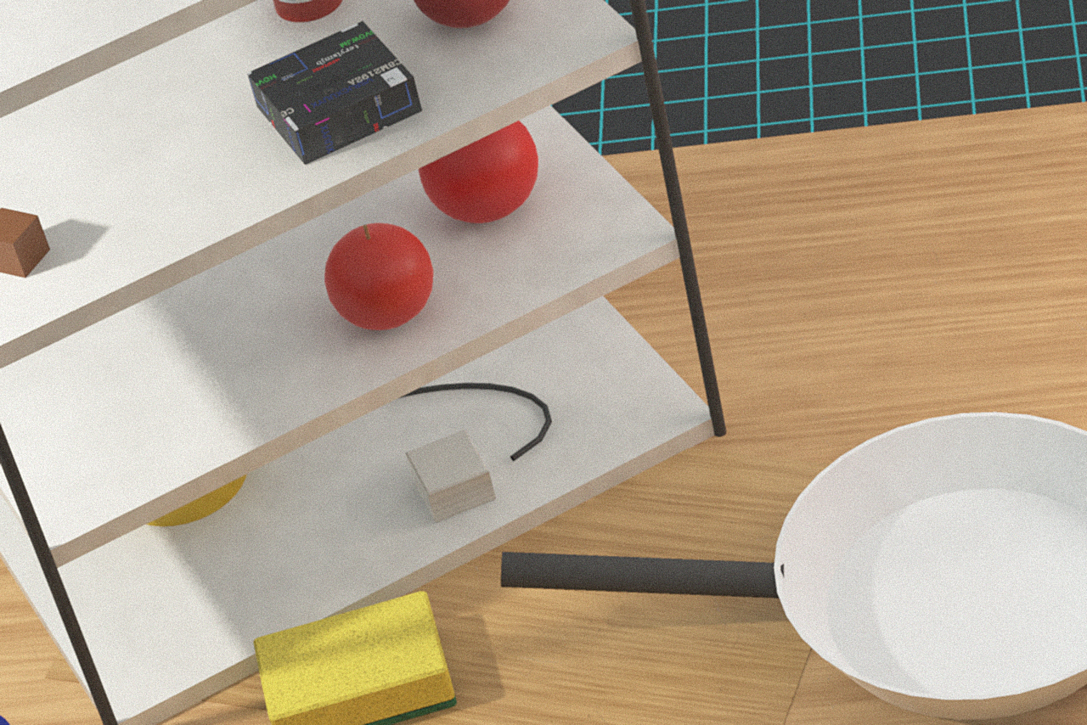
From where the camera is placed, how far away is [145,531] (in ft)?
7.166

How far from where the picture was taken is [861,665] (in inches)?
78.79

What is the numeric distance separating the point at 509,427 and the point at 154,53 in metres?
0.354

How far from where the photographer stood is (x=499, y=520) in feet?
6.998

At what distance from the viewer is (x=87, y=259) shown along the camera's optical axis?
190.2cm

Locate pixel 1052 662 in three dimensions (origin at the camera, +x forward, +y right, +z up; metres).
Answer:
(1.976, 0.303, -0.179)

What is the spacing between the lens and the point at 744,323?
2.256m

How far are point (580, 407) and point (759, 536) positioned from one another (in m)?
0.168

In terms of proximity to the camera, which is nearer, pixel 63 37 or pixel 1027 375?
pixel 63 37

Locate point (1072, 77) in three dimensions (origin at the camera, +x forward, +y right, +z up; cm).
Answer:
(365.1, 58.2, 31.3)

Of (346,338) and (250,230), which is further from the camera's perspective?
(346,338)

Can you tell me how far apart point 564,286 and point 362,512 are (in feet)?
0.734

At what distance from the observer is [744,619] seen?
6.731ft

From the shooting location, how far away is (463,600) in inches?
82.93

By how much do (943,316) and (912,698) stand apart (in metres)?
0.377

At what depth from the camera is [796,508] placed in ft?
6.730

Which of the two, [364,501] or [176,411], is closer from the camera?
[176,411]

